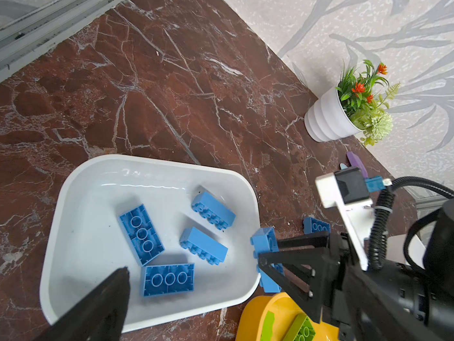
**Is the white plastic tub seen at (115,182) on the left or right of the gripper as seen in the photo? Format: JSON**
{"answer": "left"}

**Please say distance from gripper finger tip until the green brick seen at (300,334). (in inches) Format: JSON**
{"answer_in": 14.3}

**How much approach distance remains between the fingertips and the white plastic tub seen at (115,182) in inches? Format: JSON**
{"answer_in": 7.3}

